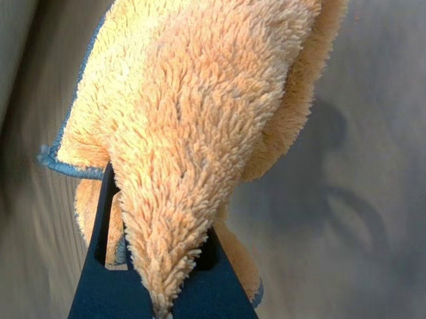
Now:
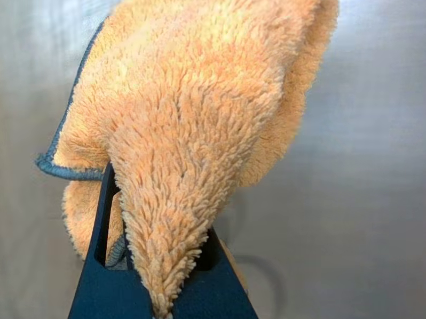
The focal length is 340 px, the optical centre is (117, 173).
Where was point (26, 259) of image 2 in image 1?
hidden
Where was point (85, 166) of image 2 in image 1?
moved
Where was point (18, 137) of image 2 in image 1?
hidden
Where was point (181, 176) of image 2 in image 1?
moved
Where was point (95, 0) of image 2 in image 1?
out of view
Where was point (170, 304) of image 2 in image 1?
on the gripper
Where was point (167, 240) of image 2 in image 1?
moved
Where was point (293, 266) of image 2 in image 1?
out of view
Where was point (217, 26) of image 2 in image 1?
moved
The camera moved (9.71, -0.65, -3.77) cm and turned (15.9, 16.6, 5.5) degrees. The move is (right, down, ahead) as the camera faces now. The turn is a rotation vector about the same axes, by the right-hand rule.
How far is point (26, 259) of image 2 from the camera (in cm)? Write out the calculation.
Match in image 1: hidden, so can't triangulate
Estimated depth ≈ 30.9 cm
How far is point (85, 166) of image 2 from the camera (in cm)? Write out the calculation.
Match in image 1: it moved, so can't triangulate
Estimated depth ≈ 13.1 cm
